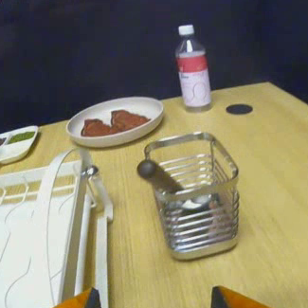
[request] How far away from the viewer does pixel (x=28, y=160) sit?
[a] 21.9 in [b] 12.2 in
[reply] [a]
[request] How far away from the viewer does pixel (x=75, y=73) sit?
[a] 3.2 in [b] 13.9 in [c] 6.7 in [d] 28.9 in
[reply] [d]
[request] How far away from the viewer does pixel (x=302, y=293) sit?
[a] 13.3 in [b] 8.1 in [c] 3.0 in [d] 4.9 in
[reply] [b]
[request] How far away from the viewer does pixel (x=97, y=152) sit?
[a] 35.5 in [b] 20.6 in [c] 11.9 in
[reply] [b]
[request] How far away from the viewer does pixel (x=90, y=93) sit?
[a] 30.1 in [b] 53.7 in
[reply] [a]
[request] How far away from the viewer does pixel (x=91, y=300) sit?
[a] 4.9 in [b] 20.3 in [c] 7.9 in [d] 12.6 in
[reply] [a]
